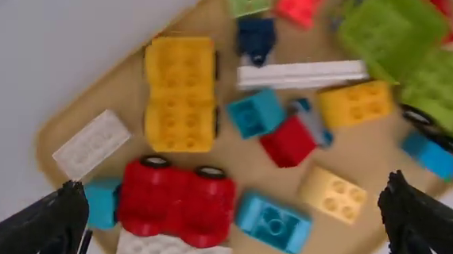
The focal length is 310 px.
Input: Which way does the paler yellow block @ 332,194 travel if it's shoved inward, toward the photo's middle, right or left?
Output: Left.
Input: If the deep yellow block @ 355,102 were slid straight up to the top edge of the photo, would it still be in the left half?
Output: No.
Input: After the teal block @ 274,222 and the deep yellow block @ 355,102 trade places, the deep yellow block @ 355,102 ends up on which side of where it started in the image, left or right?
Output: Left.
